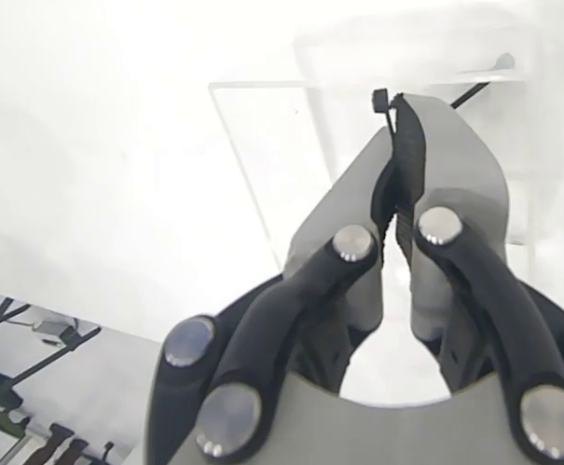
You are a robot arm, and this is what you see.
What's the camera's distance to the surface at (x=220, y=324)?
Estimated at 78 millimetres.
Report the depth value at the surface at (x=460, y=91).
Depth: 124 millimetres.
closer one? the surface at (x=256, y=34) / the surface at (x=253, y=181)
It looks like the surface at (x=256, y=34) is nearer.
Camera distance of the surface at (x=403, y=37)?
Maybe 122 millimetres.
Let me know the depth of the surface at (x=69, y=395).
The camera is 3853 millimetres from the surface at (x=69, y=395).
